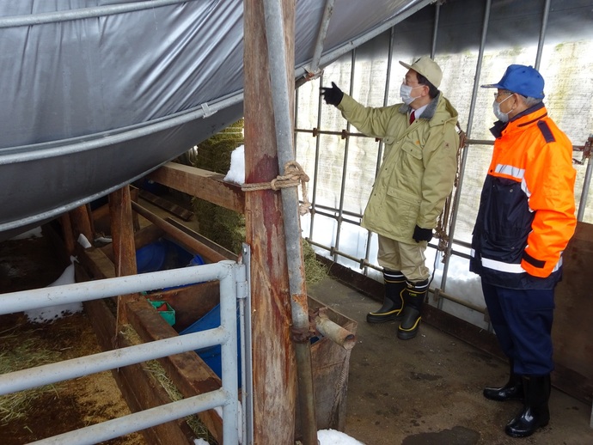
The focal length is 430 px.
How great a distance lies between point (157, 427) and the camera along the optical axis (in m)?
2.41

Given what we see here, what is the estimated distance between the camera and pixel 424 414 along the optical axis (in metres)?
2.68

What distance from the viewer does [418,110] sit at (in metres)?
3.14

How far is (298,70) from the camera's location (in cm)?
207

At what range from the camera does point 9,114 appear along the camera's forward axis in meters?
1.34

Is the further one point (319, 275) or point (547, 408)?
point (319, 275)

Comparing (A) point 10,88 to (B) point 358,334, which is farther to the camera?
(B) point 358,334

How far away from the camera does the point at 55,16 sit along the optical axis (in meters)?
1.27

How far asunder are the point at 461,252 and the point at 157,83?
9.12 feet

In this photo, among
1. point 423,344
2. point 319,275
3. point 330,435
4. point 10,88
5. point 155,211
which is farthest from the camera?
point 155,211

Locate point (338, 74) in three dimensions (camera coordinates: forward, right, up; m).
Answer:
(4.47, 0.43, 1.52)

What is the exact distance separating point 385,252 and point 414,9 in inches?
71.1

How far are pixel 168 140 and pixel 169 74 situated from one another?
39 cm

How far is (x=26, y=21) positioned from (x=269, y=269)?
101cm

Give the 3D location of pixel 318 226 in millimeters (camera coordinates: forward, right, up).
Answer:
(5090, 257, -45)

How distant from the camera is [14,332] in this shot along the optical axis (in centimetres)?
365

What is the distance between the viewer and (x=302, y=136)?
198 inches

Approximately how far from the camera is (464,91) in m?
3.35

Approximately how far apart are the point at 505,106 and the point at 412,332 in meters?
1.92

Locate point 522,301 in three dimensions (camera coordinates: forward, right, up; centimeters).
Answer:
(228, 119, -41)

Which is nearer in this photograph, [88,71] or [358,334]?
[88,71]

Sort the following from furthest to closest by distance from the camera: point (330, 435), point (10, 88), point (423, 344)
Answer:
point (423, 344)
point (330, 435)
point (10, 88)

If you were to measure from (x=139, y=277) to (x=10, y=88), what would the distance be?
2.27 ft
